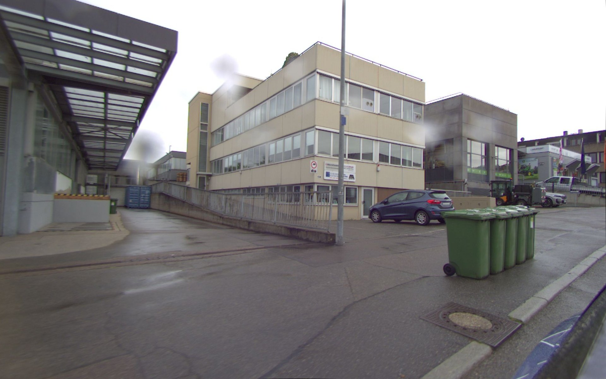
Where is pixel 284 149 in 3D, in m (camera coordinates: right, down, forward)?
(-1.01, -2.43, 21.60)

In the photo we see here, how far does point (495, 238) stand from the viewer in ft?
17.4

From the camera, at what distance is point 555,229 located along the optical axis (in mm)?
10374

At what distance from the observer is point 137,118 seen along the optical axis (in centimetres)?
1545

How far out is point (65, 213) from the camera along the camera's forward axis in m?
13.2

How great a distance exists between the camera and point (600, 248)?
290 inches

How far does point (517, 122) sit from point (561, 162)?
13.2 m

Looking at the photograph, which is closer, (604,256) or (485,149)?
(604,256)

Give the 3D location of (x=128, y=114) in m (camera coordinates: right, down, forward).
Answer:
(-8.22, -3.31, 15.10)

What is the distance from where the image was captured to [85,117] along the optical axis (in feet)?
47.9

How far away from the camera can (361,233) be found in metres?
10.2

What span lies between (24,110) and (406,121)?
2078 centimetres

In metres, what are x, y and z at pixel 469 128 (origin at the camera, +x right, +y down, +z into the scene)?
(14.47, -4.68, 26.66)

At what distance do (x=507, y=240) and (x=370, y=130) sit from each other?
1554 centimetres

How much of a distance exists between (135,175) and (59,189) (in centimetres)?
3532

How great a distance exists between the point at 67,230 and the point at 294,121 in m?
13.6

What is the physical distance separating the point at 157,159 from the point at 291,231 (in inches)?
2459

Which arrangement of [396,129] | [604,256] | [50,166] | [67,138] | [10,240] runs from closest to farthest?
[604,256], [10,240], [50,166], [67,138], [396,129]

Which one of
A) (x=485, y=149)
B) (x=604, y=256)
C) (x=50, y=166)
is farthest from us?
(x=485, y=149)

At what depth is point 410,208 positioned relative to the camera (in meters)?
13.2

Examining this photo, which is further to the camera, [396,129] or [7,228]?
[396,129]

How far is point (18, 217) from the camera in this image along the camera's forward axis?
8.77 m
